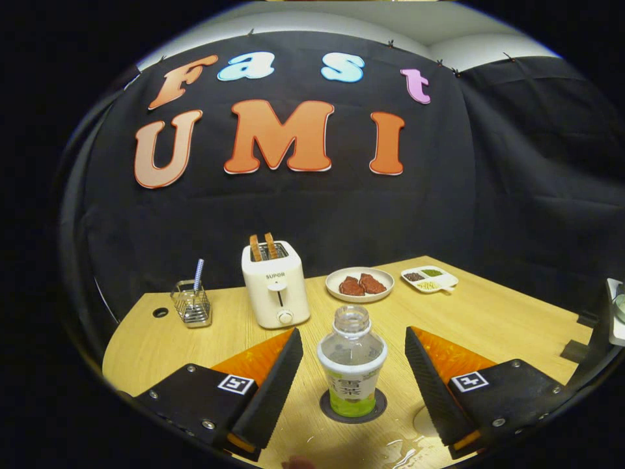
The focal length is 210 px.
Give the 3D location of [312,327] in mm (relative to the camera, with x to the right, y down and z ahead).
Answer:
(-6, 204, 374)

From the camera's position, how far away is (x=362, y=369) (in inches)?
4.28

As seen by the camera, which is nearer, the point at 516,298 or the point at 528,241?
the point at 516,298

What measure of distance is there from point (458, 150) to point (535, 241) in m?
0.664

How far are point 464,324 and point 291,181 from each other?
62.9 centimetres

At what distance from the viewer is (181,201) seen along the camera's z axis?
55.4cm

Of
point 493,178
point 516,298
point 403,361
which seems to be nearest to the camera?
point 403,361

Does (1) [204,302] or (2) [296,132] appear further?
(2) [296,132]

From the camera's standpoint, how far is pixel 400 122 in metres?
0.699

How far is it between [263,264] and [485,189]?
1156 mm

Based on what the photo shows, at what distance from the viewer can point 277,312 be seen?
0.353 m

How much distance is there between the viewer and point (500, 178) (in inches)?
29.15

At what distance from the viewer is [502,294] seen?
386mm

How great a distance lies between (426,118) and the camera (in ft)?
2.410

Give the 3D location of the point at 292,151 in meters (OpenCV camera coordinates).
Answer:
(-0.071, -0.291, 0.613)

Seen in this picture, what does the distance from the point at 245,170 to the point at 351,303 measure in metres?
0.505

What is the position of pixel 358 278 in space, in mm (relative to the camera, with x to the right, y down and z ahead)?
(124, 139, 567)

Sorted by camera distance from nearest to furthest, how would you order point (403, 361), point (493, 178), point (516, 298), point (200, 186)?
point (403, 361) < point (516, 298) < point (200, 186) < point (493, 178)

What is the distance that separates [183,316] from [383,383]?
0.395m

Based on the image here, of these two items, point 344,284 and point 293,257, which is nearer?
point 293,257

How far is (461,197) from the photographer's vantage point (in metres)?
0.873

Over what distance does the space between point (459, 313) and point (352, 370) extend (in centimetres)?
39.7

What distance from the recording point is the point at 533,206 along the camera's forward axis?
1.894 feet
